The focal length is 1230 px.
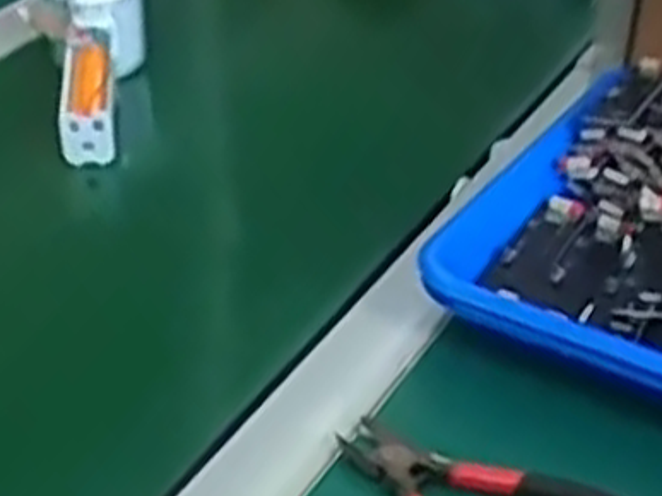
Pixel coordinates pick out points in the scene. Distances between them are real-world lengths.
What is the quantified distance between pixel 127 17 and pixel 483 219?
10.88 inches

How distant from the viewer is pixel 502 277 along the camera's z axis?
54.4 cm

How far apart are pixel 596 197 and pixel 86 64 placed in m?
0.29

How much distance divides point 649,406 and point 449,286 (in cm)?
9.5

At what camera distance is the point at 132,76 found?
761 mm

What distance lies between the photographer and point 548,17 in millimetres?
993

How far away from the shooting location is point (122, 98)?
771 millimetres

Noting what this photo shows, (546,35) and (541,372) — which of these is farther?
(546,35)

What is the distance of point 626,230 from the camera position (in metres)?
0.57

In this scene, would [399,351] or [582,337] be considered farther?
[399,351]

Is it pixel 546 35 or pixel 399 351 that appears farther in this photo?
pixel 546 35

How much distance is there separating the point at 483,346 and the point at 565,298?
0.170 feet

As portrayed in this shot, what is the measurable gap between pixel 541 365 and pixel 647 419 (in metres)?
0.05

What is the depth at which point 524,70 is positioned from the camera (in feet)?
3.49

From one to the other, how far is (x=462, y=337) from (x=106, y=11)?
32.3 centimetres

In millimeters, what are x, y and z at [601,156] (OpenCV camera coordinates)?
(134, -45, 605)

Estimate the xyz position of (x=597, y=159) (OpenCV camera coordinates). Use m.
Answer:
(0.132, -0.044, 0.605)

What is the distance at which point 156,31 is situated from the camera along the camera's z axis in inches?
39.82

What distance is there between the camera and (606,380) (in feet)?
1.59

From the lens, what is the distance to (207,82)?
102.1cm

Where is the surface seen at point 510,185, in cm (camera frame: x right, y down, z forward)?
(8.8, -3.0, 59.7)

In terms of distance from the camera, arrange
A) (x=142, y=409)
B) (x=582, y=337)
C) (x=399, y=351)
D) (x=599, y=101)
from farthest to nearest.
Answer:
1. (x=142, y=409)
2. (x=599, y=101)
3. (x=399, y=351)
4. (x=582, y=337)

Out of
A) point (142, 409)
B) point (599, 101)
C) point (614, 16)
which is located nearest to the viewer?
point (599, 101)
